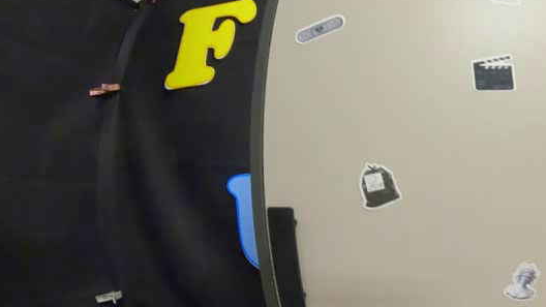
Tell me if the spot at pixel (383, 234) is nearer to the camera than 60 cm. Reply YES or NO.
YES
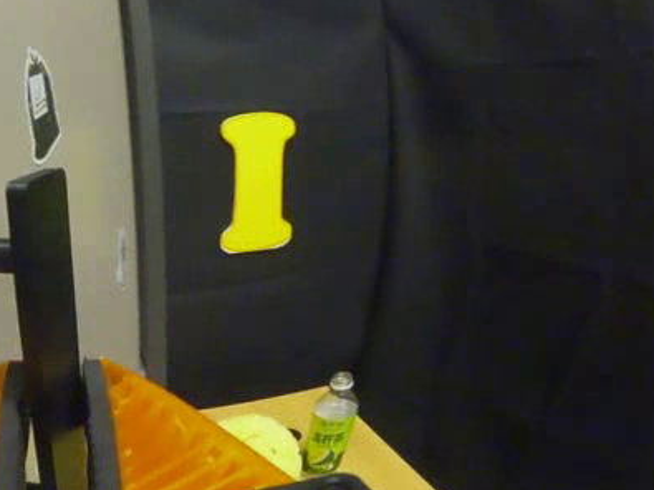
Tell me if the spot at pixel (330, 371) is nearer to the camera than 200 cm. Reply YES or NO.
YES
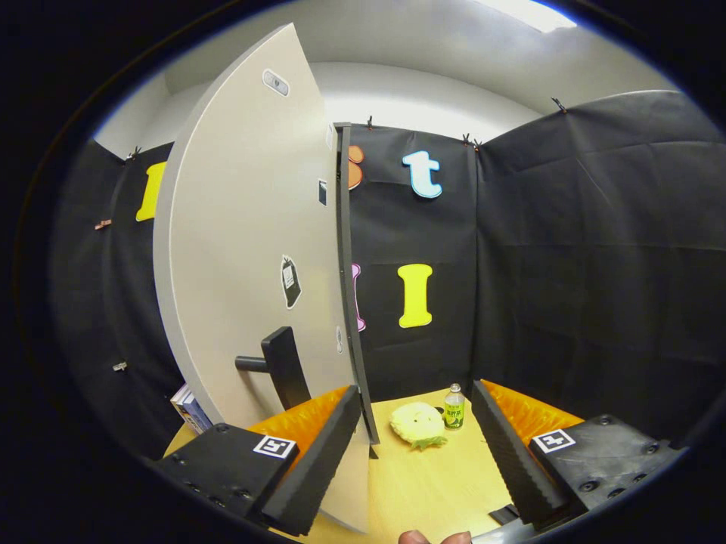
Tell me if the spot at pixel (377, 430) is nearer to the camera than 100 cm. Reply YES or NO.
YES
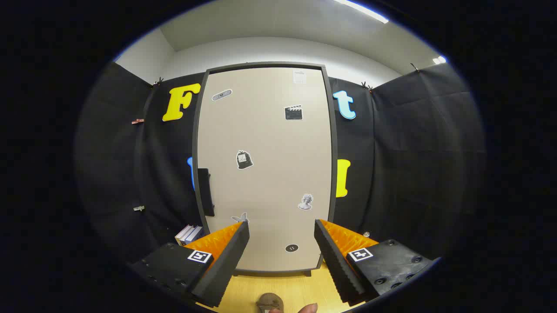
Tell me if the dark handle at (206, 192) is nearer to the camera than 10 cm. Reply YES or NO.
NO
